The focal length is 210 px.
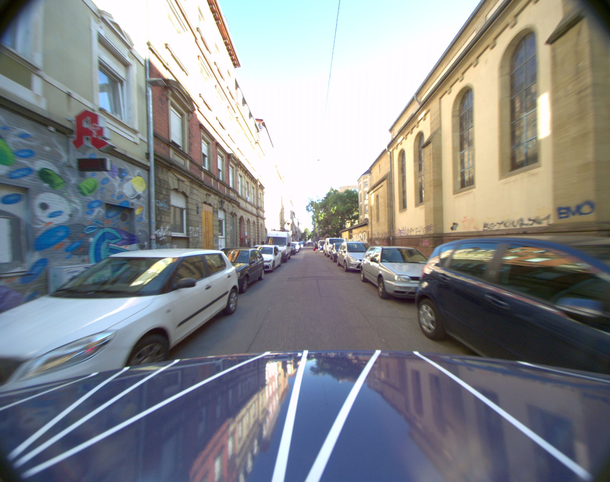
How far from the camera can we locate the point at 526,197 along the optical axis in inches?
259

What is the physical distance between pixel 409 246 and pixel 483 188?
633 centimetres

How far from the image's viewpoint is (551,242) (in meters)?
5.38

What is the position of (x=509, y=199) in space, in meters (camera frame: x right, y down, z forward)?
(6.76, -1.44, 7.11)

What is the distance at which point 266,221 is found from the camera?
28915mm

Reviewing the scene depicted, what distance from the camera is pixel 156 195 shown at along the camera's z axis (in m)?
8.00

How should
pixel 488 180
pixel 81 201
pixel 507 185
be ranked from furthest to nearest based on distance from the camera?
pixel 488 180, pixel 507 185, pixel 81 201

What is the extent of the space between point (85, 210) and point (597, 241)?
11963 mm

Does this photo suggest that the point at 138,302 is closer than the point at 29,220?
Yes

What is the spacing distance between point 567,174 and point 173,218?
44.1 feet

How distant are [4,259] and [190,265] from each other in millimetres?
3904

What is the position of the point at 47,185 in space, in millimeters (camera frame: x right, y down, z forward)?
(-5722, -1281, 4737)

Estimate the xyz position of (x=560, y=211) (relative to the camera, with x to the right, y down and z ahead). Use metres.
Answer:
(6.24, -0.77, 5.25)

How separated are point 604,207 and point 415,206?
8.98 meters

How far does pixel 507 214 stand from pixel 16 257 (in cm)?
1299

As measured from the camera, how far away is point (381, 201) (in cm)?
1856

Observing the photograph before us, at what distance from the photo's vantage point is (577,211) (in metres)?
4.92

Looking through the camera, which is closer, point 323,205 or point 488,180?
point 488,180

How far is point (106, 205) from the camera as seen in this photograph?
6105mm

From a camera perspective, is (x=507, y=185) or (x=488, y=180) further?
(x=488, y=180)

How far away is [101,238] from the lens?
5.92 m

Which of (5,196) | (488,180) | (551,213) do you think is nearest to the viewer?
(5,196)

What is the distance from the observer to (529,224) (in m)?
6.53
